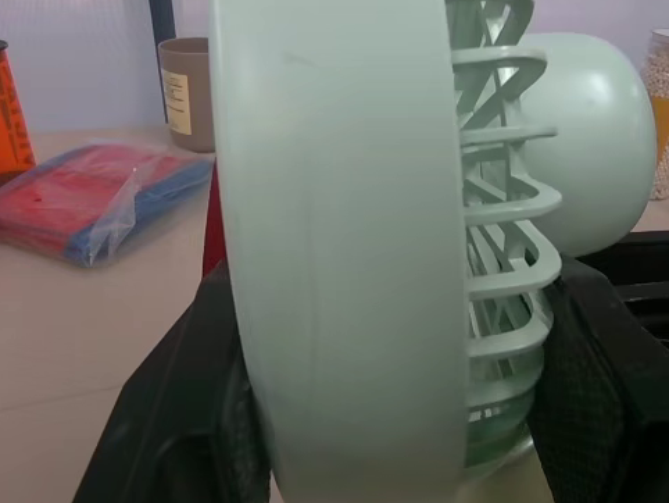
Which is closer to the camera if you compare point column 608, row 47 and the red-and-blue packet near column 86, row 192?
point column 608, row 47
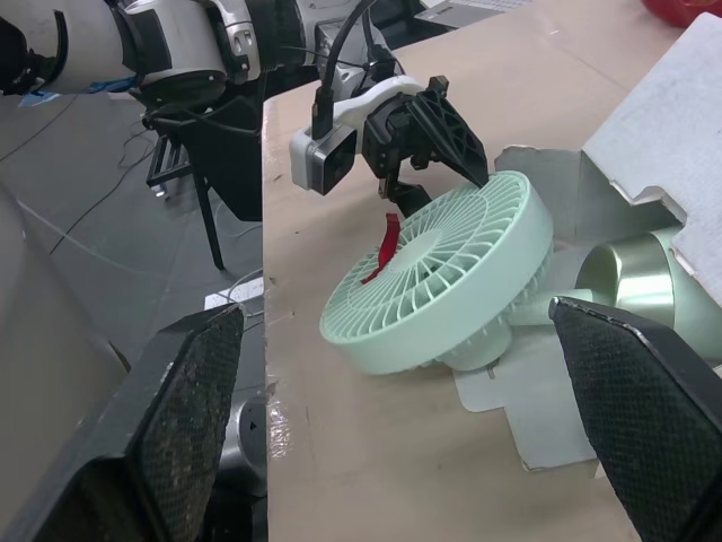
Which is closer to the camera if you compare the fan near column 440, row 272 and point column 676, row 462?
point column 676, row 462
